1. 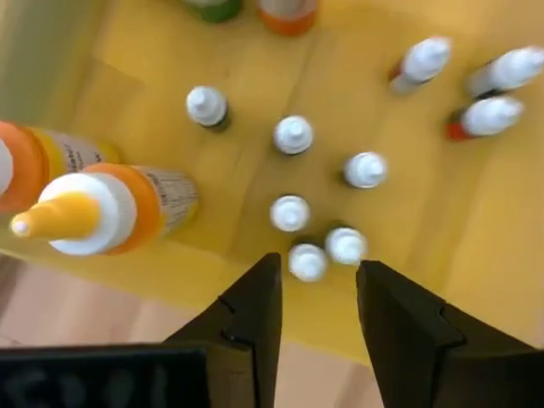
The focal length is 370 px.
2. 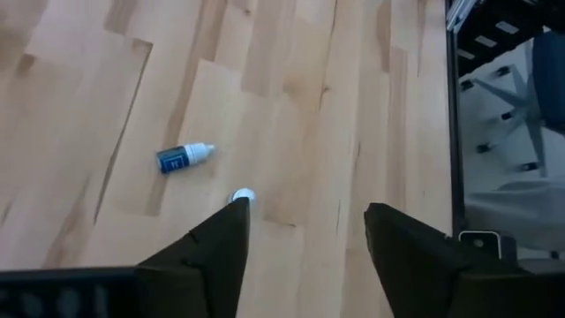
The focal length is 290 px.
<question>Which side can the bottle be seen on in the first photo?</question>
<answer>Left.</answer>
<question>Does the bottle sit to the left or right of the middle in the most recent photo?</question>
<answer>Left.</answer>
